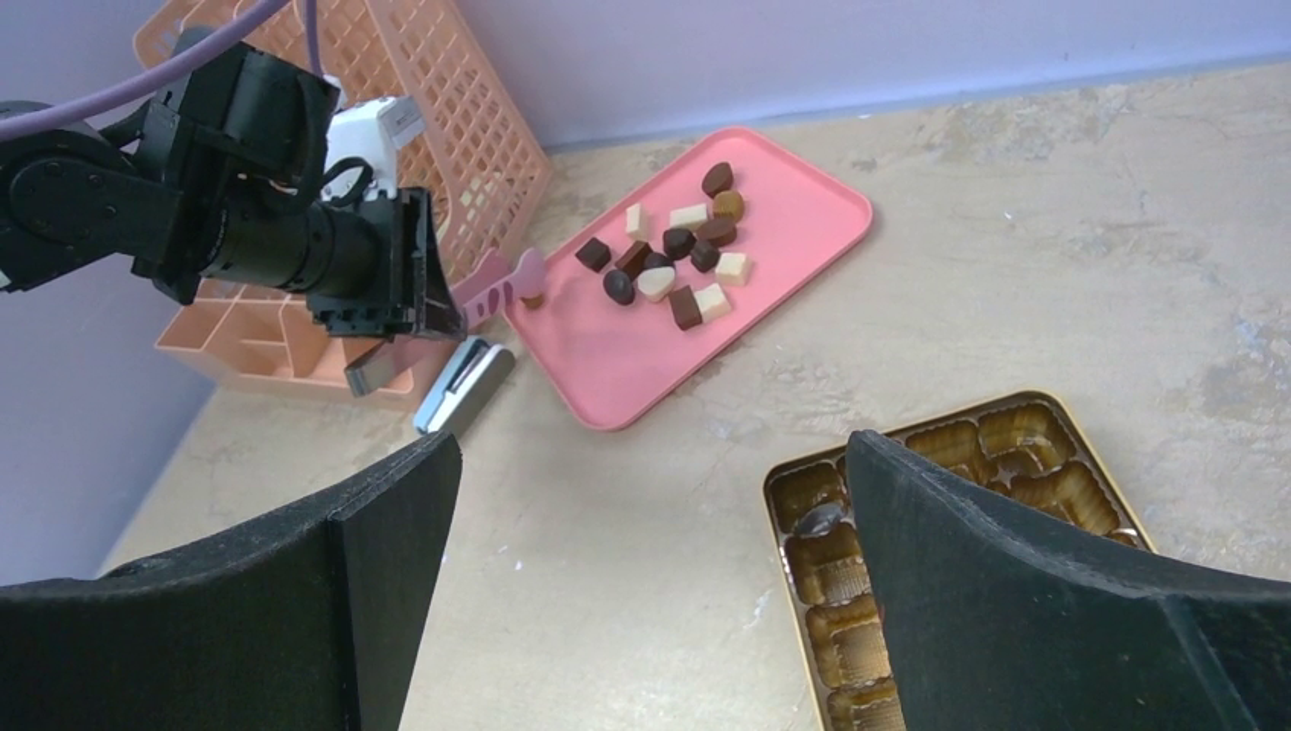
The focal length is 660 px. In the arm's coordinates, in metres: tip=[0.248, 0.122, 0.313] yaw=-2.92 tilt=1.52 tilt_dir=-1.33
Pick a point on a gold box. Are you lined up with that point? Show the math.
Gold box: at (975, 459)
Going straight down, the gripper lands at: (820, 670)
Gap right in the image: about 0.105 m
Gap up in the image: about 0.114 m
Image right, in the arm's axes = (cos(yaw), sin(yaw)) = (cos(-2.92), sin(-2.92)) = (-0.976, -0.220)
Image up, in the arm's axes = (-sin(yaw), cos(yaw)) = (0.220, -0.976)
Move = gap right * image right + gap up * image up = 0.105 * (-0.976, -0.220) + 0.114 * (0.220, -0.976) = (-0.077, -0.134) m
New position = tip + move = (0.248, 0.122) + (-0.077, -0.134) = (0.171, -0.012) m
Distance to move = sqrt((-0.077)^2 + (-0.134)^2) = 0.155 m
Lined up (within 0.02 m)? 0.155 >= 0.02, so no
